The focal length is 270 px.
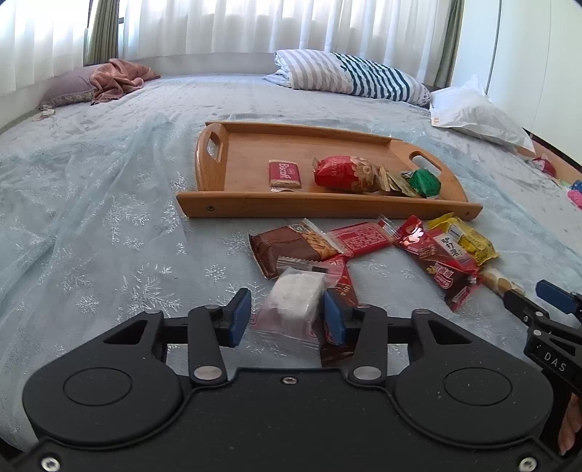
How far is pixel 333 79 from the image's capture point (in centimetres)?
111.6

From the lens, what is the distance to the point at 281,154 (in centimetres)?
37.6

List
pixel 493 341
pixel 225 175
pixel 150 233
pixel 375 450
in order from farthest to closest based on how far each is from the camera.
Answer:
pixel 225 175 > pixel 150 233 > pixel 493 341 > pixel 375 450

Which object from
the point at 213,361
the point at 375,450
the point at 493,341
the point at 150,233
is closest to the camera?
the point at 375,450

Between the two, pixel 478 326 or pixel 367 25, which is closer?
pixel 478 326

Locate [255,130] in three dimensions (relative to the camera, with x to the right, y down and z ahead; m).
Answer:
(-0.058, -0.168, 0.436)

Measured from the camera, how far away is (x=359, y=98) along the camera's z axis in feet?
3.59

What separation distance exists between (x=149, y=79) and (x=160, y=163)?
1.31m

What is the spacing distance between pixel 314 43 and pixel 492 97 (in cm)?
112.8

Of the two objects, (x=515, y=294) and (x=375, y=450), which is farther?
(x=515, y=294)

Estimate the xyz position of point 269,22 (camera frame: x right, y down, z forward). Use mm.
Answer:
(-123, -1237, 1273)

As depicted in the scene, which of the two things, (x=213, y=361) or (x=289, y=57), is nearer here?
(x=213, y=361)

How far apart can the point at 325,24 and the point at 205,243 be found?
1.71 m

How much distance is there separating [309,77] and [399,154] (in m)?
0.84

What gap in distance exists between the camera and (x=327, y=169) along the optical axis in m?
0.29

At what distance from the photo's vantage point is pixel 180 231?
0.731ft

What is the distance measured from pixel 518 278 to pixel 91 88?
130.3 centimetres

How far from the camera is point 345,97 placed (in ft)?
3.43

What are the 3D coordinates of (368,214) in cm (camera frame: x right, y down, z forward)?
(8.1, -1.5, 27.3)

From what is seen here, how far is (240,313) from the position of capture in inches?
4.30

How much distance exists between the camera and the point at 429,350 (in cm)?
6.5

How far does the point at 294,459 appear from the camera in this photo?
3.5 centimetres

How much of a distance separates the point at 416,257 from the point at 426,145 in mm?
384
